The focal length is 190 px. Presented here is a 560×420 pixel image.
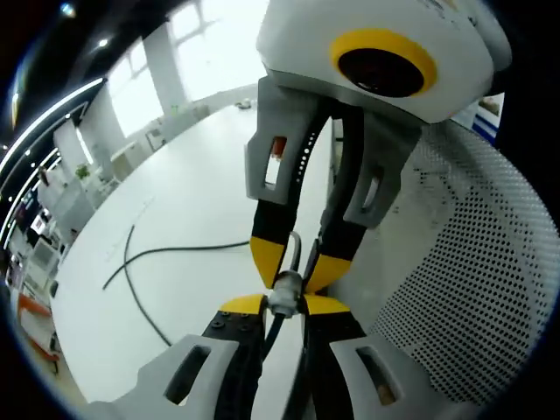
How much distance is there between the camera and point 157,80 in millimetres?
1889

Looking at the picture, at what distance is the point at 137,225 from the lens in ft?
1.446

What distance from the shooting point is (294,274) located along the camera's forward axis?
0.120 metres

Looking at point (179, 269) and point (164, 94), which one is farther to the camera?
point (164, 94)

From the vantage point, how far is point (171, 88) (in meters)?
2.013

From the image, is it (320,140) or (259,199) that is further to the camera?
(320,140)

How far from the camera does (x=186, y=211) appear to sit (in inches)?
17.15

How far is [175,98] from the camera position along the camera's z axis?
213.0 centimetres

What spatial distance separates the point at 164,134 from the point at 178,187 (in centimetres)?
109.9

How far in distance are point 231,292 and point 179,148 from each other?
984 mm

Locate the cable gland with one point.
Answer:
[283,295]

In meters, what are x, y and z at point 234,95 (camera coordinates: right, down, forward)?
(-0.652, -1.569, 2.088)

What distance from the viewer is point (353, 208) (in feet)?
0.289

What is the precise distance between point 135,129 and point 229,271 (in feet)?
13.352

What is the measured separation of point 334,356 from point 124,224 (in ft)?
2.317

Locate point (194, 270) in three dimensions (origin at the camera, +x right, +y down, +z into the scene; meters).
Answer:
(-0.162, 0.108, 0.299)

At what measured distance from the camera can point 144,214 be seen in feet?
1.558
